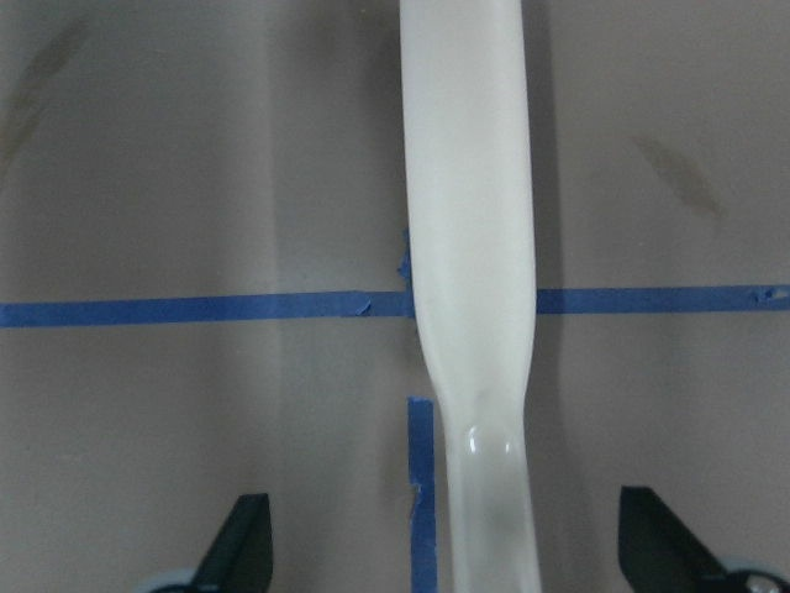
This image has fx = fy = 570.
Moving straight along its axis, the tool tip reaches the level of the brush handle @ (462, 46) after 1.7 inches.
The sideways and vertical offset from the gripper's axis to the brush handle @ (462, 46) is 0.4 inches to the right and 5.3 inches up.
